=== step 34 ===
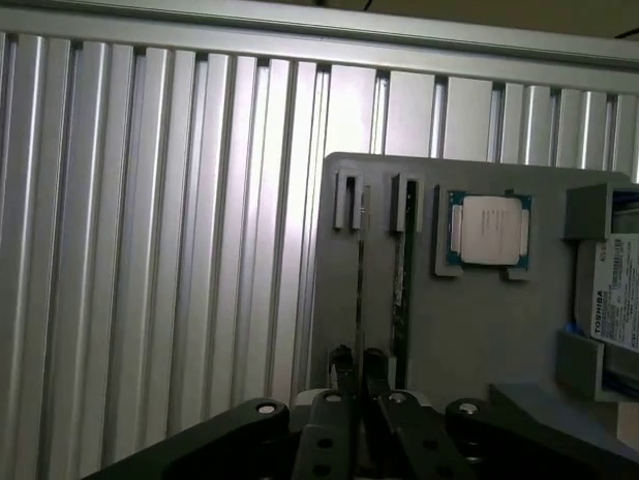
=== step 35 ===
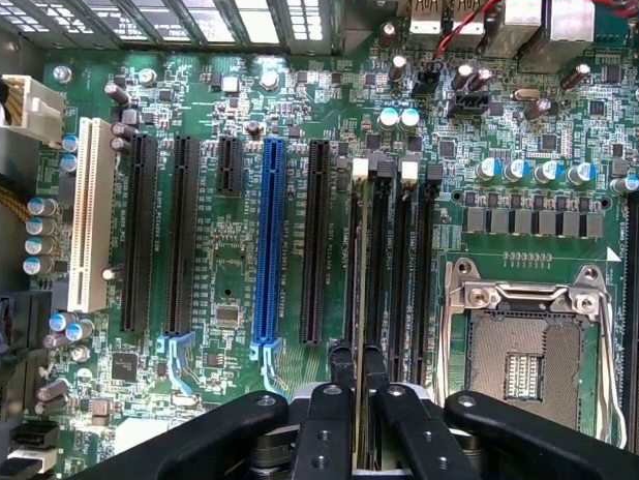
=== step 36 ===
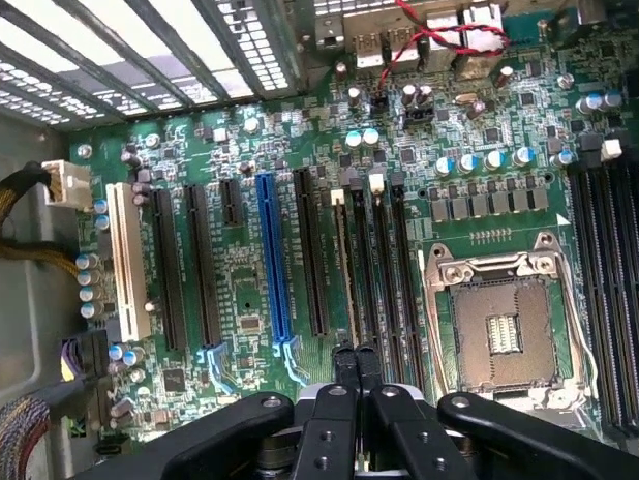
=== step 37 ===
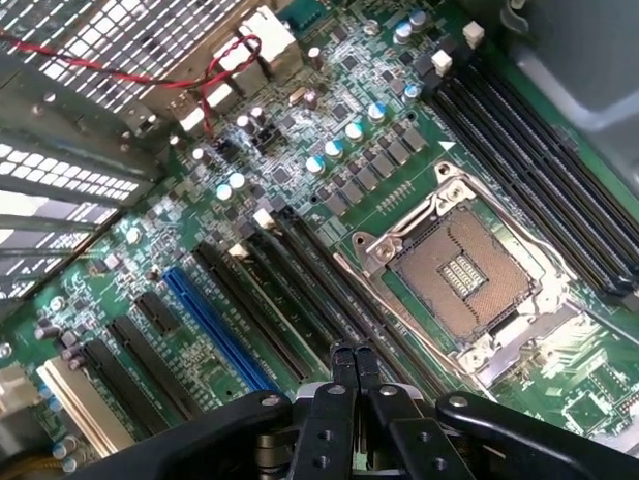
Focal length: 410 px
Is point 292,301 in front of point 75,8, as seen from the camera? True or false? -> False.
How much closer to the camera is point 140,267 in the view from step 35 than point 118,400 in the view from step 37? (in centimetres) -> 3 cm.
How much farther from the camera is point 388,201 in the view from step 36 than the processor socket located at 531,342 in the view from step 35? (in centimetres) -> 4 cm.
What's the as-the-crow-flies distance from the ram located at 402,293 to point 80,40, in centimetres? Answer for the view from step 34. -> 26 cm.
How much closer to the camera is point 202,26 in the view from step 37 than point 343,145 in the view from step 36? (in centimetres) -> 4 cm.
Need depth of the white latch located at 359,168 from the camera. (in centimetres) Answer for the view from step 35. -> 17 cm.
